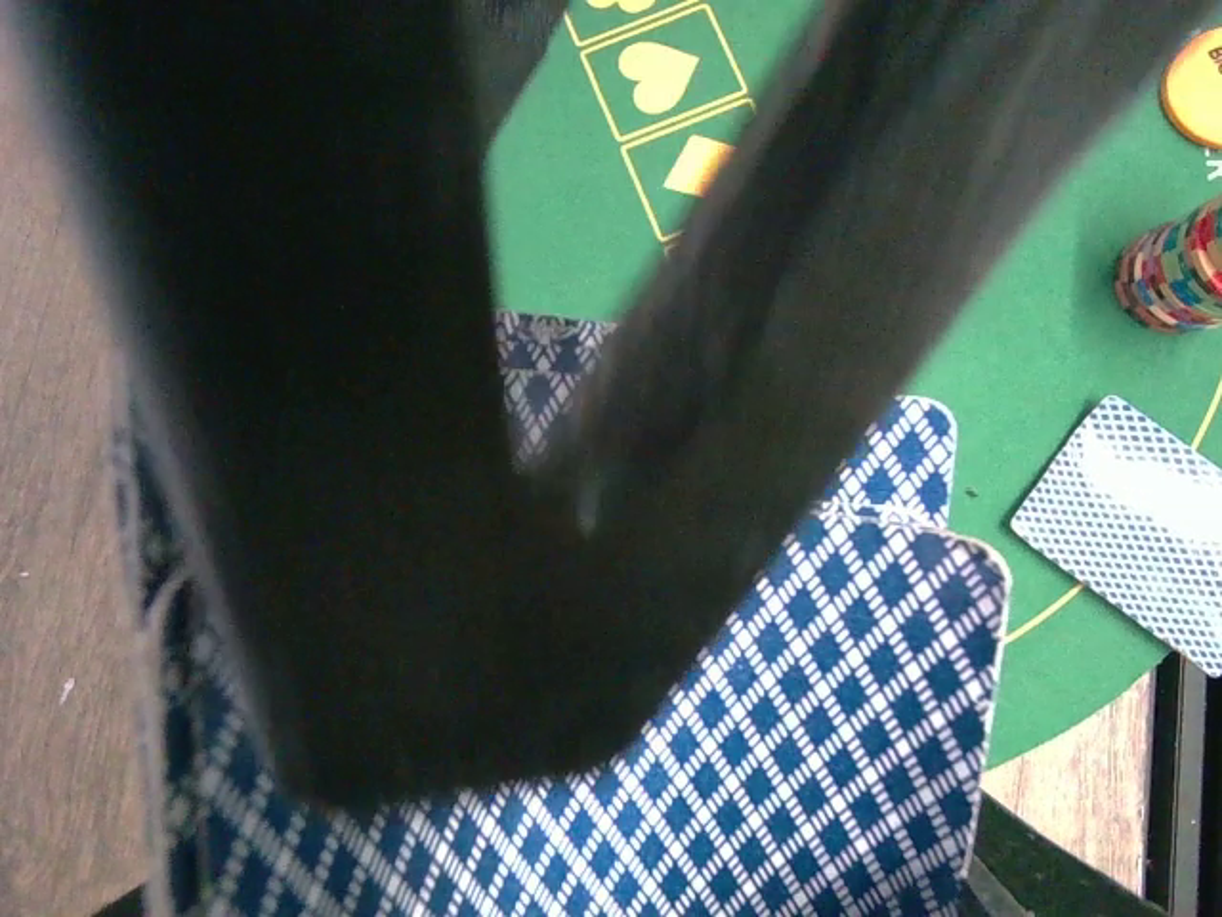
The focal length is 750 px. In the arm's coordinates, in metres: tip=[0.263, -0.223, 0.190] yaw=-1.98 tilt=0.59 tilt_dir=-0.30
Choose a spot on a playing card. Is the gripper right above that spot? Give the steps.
Playing card: pixel (1121, 511)
Where the gripper would land: (623, 737)
Error right in the image ≈ 0.164 m
Error up in the image ≈ 0.042 m
Image right, in the arm's axes = (cos(yaw), sin(yaw)) = (cos(-1.98), sin(-1.98)) = (-0.398, -0.917)
Image up, in the arm's axes = (-sin(yaw), cos(yaw)) = (0.917, -0.398)
Move = error right × image right + error up × image up = 0.164 × (-0.398, -0.917) + 0.042 × (0.917, -0.398) = (-0.027, -0.167) m
Target = tip + move = (0.263, -0.223) + (-0.027, -0.167) = (0.236, -0.390) m
Length of the move = √((-0.027)² + (-0.167)²) = 0.169 m
Lined up (within 0.02 m)? 0.169 ≥ 0.02, so no
